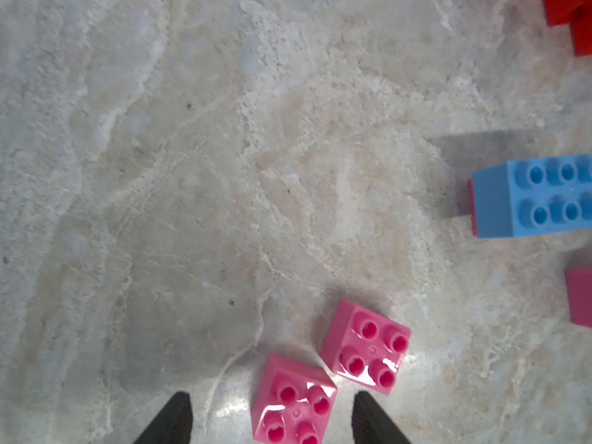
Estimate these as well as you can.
If a tape measure were stretched from the pink brick at (291, 409) to the blue studded plastic brick at (536, 197), which way would it unroll in the image, right or left?
Options: right | left

right

To find the pink brick at (291, 409) in the image after spotting the blue studded plastic brick at (536, 197), should I look right or left?
Options: right | left

left

